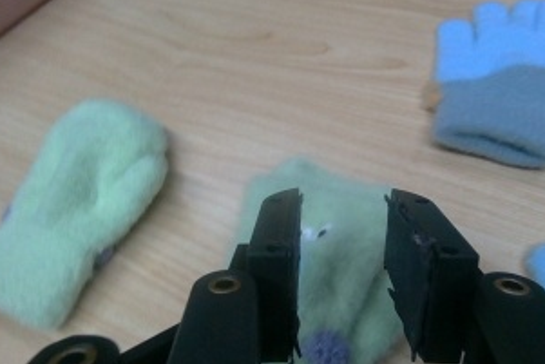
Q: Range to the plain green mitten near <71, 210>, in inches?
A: about 7 in
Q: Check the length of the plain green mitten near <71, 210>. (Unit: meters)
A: about 0.11 m
